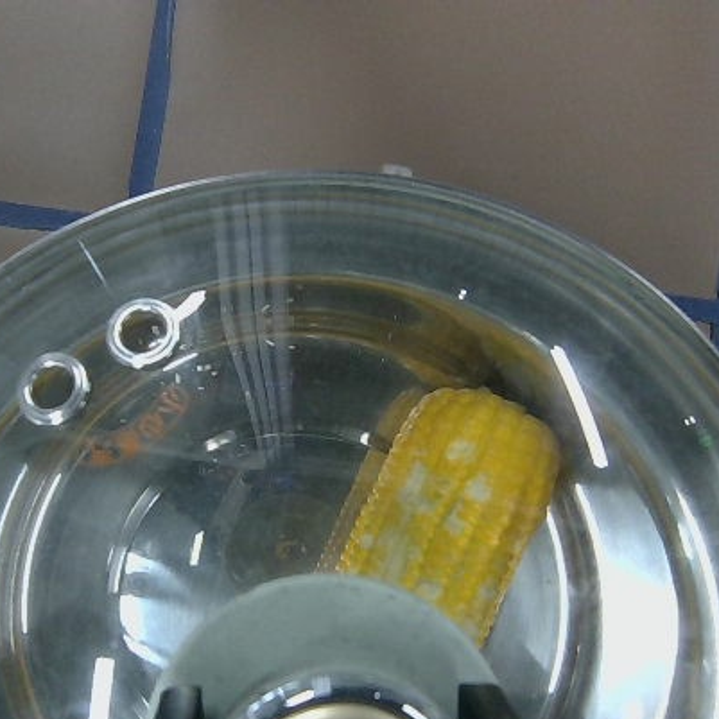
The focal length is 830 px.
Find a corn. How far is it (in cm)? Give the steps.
Pixel: (456, 502)
Edge pixels: (382, 463), (528, 540)
Size in pixels = sqrt((528 - 382)**2 + (540 - 463)**2) = 165 px
Real size ~ 4.9 cm
Distance from the camera = focal length * real size / size in pixels = 830 * 4.9 / 165 = 24.6 cm
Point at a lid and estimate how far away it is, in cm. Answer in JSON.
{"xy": [122, 440], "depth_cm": 25.9}
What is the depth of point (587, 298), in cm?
20.4
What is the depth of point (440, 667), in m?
0.149
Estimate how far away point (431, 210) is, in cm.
20.3
